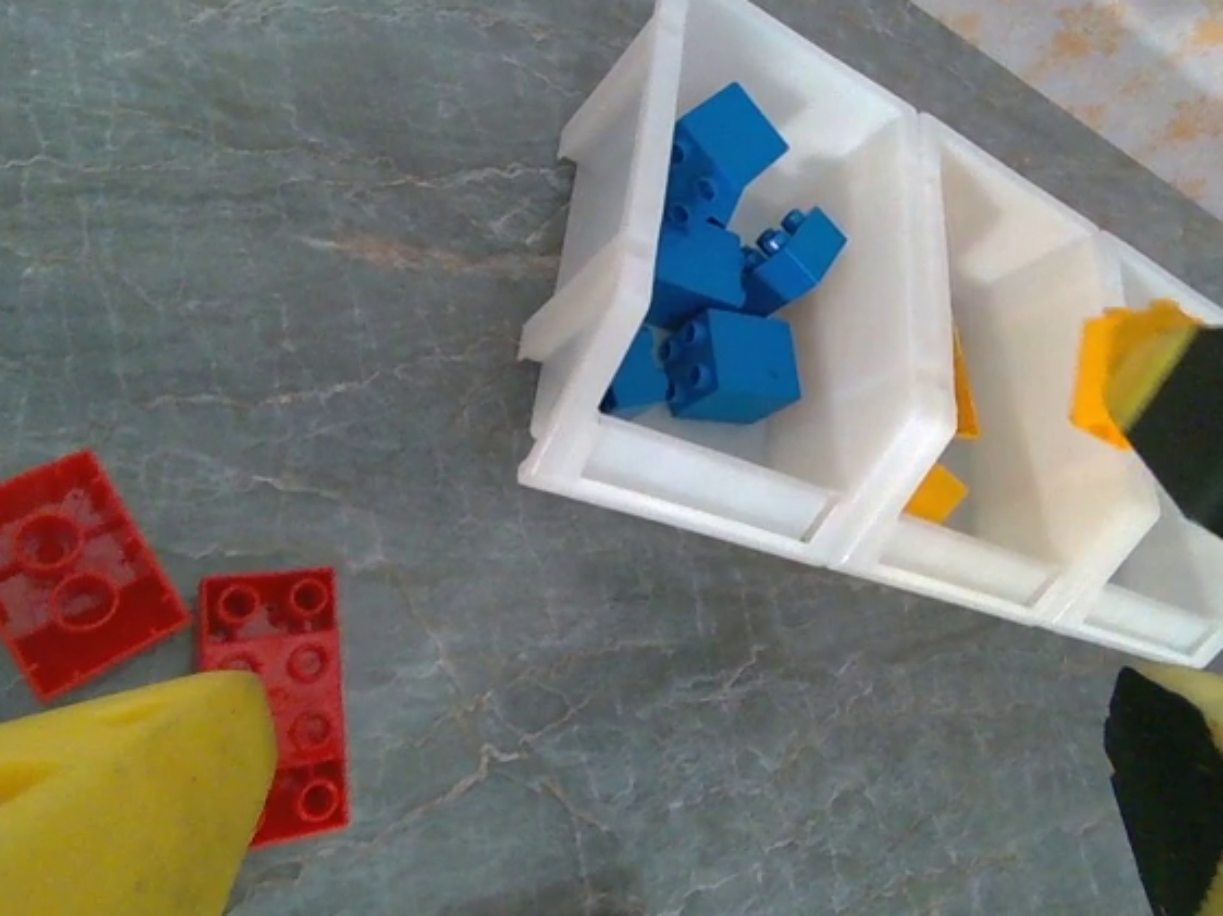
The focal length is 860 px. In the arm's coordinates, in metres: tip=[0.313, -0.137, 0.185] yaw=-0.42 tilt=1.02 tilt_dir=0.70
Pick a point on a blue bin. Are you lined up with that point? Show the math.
Blue bin: at (619, 199)
Going straight down, the gripper lands at: (325, 749)
Error right in the image ≈ 0.051 m
Error up in the image ≈ 0.156 m
Image right, in the arm's axes = (cos(yaw), sin(yaw)) = (cos(-0.42), sin(-0.42)) = (0.913, -0.408)
Image up, in the arm's axes = (-sin(yaw), cos(yaw)) = (0.408, 0.913)
Move = error right × image right + error up × image up = 0.051 × (0.913, -0.408) + 0.156 × (0.408, 0.913) = (0.110, 0.122) m
New position = tip + move = (0.313, -0.137) + (0.110, 0.122) = (0.423, -0.015) m
Distance to move = √(0.110² + 0.122²) = 0.164 m
Lined up (within 0.02 m)? 0.164 ≥ 0.02, so no
